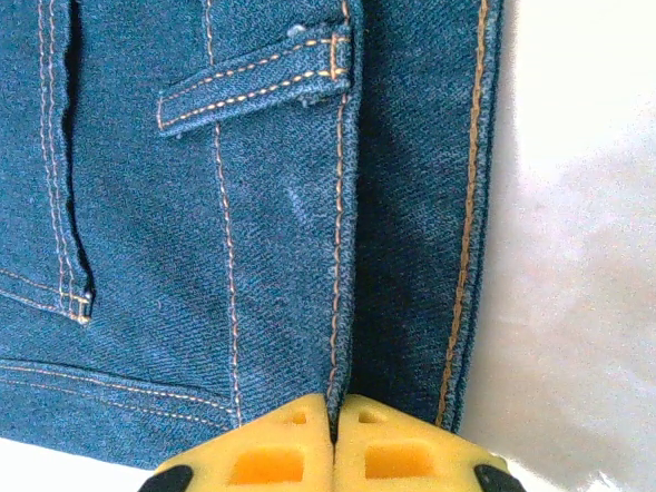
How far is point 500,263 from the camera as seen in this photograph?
85 mm

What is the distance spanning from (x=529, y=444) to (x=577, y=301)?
0.031 metres

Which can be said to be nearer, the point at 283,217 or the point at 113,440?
the point at 283,217

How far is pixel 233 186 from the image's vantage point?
0.357 feet

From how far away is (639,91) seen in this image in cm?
7.0

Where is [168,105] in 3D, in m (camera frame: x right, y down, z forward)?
(-0.042, -0.038, 0.117)

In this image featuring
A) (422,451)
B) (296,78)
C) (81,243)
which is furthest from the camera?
(81,243)

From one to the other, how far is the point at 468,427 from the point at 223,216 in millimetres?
76

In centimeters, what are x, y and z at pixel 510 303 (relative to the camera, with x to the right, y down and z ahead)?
(3.5, 1.1, 8.4)

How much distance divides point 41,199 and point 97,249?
3.3 centimetres

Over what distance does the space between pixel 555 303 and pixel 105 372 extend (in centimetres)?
13.8

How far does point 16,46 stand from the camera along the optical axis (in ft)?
0.471

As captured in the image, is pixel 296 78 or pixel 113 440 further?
pixel 113 440

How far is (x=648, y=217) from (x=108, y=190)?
0.448 ft

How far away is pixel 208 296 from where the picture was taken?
0.120 meters

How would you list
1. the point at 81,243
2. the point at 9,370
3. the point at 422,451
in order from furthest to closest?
the point at 9,370 → the point at 81,243 → the point at 422,451

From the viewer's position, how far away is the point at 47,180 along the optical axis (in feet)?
0.484

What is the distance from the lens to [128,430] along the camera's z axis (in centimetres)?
14.3

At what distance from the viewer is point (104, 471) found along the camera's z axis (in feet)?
0.544

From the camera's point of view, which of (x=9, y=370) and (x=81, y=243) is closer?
(x=81, y=243)

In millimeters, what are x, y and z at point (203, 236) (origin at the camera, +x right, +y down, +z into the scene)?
(-34, -3, 118)

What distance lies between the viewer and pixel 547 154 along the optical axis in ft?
0.256

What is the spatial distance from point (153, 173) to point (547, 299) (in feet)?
0.348
